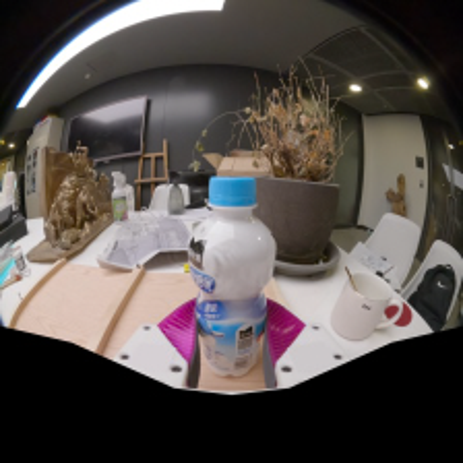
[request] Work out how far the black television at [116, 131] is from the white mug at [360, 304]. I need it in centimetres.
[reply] 280.1 centimetres.
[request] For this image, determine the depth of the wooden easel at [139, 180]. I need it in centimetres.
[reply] 209.3 centimetres.
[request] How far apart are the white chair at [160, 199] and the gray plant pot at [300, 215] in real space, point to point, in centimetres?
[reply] 161.8 centimetres.
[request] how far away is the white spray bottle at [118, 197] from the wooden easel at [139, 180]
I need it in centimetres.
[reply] 171.8 centimetres.
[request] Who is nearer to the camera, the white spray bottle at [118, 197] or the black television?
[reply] The white spray bottle.
